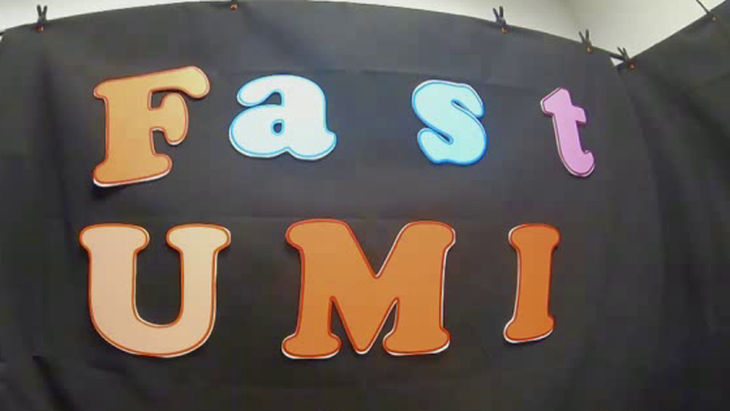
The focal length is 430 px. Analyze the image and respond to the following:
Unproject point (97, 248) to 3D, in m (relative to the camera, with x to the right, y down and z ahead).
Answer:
(-0.556, 0.100, 0.737)

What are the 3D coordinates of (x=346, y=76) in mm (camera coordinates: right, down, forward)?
(-27, -353, 977)

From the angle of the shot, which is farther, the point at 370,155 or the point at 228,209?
the point at 370,155

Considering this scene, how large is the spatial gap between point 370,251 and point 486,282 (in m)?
0.297

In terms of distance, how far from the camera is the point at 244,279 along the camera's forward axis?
0.798 metres

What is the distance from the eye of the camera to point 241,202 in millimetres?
836

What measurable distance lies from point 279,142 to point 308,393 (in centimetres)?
61.2

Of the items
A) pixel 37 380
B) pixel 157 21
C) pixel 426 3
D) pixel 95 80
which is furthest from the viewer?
pixel 426 3

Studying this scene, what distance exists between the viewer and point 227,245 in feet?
2.641

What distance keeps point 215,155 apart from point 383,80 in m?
0.462

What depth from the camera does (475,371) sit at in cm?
89.1

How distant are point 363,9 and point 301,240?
2.456ft

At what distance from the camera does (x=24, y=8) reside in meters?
0.915

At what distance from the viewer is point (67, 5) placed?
3.150 ft

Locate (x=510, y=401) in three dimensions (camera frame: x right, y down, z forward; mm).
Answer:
(411, 516, 901)

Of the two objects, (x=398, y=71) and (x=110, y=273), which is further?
(x=398, y=71)

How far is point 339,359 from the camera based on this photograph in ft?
2.671

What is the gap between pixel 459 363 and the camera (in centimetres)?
88.4

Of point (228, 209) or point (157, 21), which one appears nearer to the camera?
point (228, 209)

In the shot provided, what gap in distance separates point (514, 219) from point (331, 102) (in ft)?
1.749

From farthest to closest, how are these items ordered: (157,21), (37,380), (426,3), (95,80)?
(426,3) > (157,21) > (95,80) > (37,380)

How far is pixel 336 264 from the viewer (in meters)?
0.844

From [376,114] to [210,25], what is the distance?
505mm
